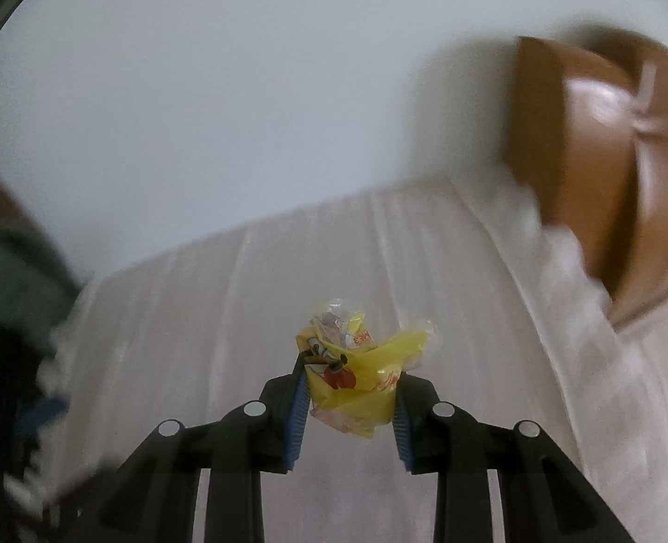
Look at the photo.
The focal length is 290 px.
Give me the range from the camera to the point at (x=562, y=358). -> 15.2 centimetres
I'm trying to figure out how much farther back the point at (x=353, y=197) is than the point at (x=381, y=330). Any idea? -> 11.1 centimetres
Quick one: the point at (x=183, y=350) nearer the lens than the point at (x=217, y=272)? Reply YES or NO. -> YES
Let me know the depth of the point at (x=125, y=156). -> 25.6 centimetres
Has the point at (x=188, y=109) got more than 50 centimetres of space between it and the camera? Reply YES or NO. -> NO
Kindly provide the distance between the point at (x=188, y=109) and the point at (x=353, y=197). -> 21.3 centimetres
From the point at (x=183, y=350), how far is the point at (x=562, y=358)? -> 32.6 centimetres
